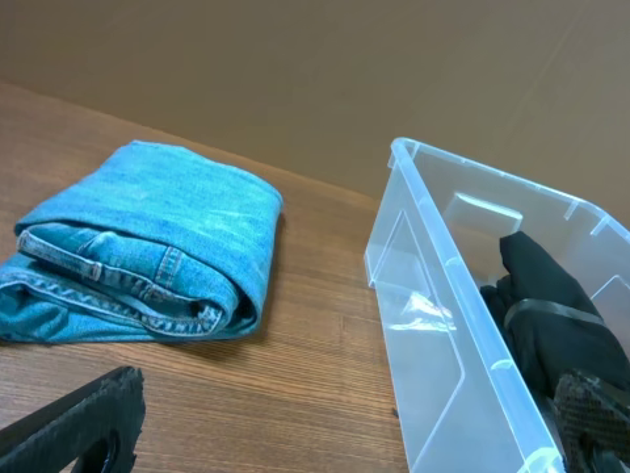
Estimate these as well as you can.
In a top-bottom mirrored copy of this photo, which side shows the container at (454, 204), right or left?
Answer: right
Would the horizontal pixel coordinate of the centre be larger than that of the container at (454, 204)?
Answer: no
